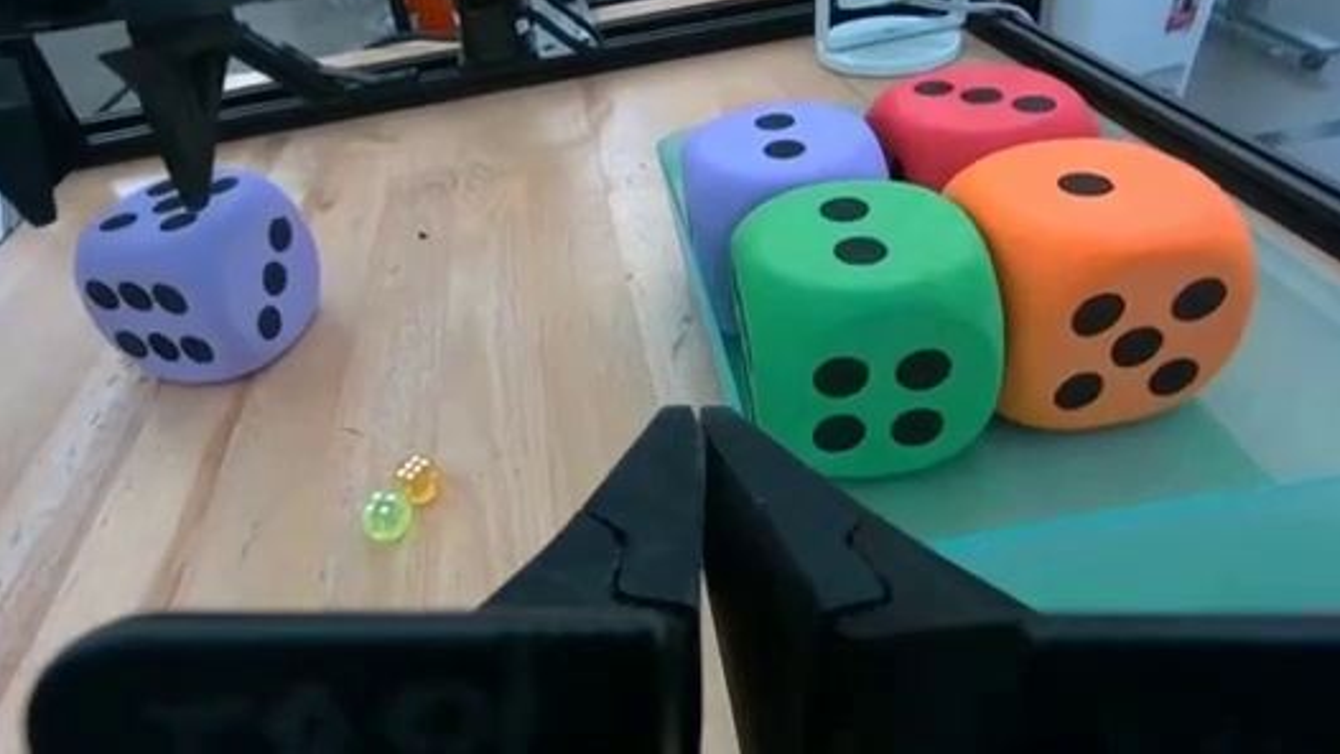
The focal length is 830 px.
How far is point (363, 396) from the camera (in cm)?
37.4
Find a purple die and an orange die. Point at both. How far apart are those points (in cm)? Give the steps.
Purple die: at (197, 281), depth ~ 35.6 cm
Orange die: at (1114, 233), depth ~ 25.4 cm
Gap across the image ~ 33.4 cm
Depth gap = 35.6 - 25.4 = 10.2 cm
Total distance = sqrt(gap across the image**2 + depth gap**2) = sqrt(33.4**2 + 10.2**2) = 34.9 cm
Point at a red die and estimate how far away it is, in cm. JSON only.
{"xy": [961, 113], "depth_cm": 33.4}
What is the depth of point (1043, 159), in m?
0.294
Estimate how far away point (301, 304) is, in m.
0.415
